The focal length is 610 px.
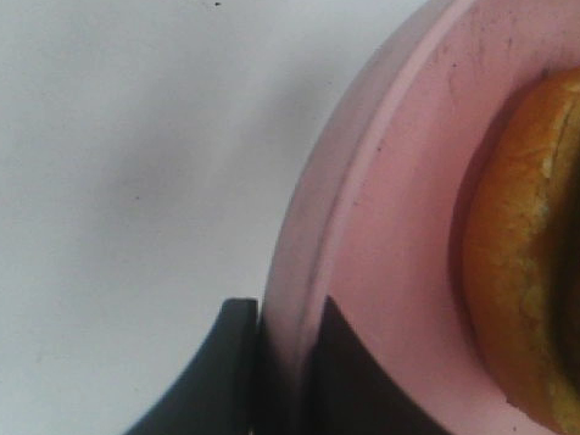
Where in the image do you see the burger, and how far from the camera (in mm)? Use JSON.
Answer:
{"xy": [568, 294], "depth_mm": 137}

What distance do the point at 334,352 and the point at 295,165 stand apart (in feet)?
0.63

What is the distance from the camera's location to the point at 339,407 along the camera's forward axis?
0.08 m

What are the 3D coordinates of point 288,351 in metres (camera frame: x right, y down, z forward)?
(0.000, 0.021, 0.098)

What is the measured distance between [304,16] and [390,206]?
163 mm

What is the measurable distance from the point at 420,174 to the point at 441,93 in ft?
0.06

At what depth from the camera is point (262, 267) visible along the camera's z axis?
275mm

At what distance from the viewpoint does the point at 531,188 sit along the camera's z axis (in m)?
0.14

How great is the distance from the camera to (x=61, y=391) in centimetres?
23.3

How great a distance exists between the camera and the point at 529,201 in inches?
5.39

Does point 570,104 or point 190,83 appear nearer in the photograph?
point 570,104

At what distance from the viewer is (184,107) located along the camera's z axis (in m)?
0.25

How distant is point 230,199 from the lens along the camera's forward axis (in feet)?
0.86

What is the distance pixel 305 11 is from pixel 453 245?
0.531 ft

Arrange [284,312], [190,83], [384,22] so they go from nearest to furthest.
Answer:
[284,312]
[190,83]
[384,22]

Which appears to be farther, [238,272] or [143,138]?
[238,272]

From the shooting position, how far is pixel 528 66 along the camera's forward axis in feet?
0.51

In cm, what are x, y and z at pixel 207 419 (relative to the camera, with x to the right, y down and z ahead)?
(-1.0, 2.5, 7.6)
